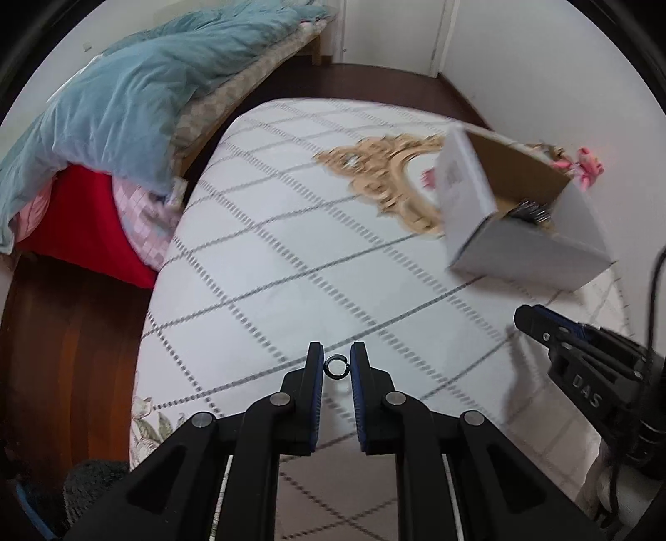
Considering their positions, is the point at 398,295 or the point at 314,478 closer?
the point at 314,478

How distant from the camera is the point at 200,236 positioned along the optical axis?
0.637 ft

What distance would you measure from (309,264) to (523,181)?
0.825 feet

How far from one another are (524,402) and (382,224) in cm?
19.0

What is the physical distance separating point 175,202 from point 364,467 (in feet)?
1.212

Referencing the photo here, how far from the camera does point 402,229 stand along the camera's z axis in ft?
0.677

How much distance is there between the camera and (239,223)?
7.92 inches

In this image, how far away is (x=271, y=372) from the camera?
151 mm

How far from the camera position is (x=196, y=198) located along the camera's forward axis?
0.214m

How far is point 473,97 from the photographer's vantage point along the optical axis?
45.49 inches

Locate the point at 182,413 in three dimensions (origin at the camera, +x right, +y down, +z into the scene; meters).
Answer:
(-0.102, 0.087, 0.132)

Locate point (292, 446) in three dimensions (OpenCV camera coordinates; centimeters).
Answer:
(-1.2, 4.6, 6.0)

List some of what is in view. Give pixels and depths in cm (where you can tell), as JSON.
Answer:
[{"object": "gold scrollwork ornament", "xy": [383, 175], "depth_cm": 23.7}, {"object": "rumpled pale blue duvet", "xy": [124, 91]}, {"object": "thin dark ring", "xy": [336, 366]}, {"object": "white quilted table", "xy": [258, 266], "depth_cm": 18.4}]

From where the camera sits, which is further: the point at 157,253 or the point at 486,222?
the point at 157,253

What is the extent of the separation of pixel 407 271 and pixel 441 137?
23.4cm

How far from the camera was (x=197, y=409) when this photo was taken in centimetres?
13.5

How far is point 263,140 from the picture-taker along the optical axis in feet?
0.851

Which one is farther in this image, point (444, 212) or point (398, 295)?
point (444, 212)
